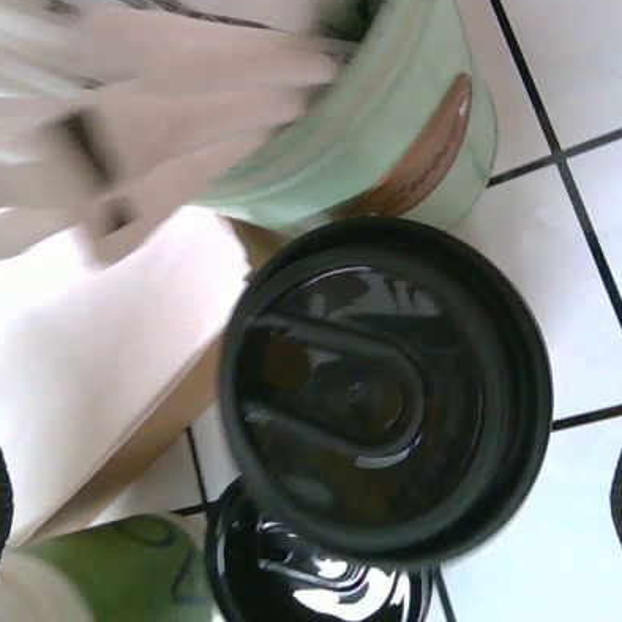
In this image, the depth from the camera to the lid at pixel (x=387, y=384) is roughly 14.9 cm.
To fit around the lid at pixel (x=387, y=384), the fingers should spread 7.9 cm.
